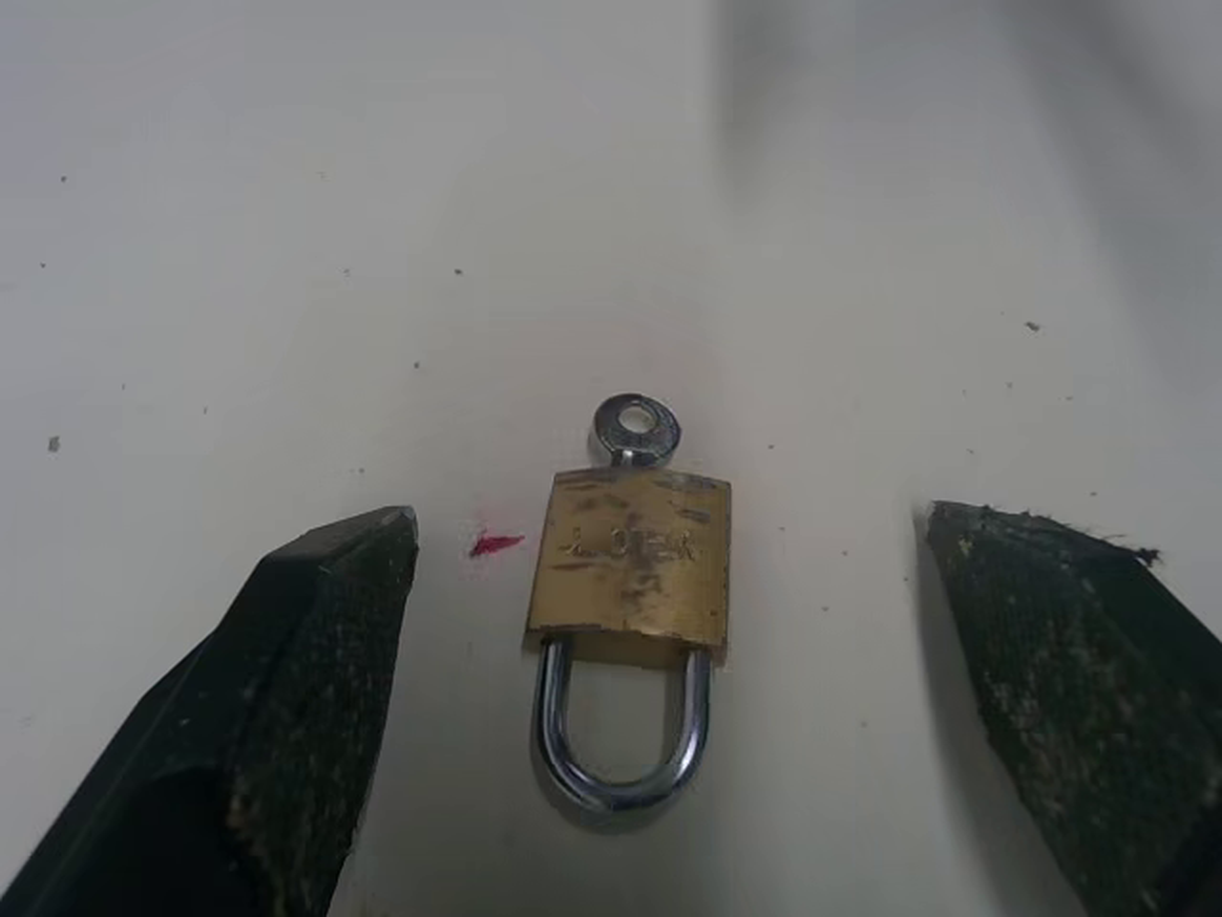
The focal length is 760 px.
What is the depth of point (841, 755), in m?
0.09
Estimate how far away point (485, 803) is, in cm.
8.8
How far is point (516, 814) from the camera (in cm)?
8.8
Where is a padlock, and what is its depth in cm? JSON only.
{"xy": [634, 553], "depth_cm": 9.5}
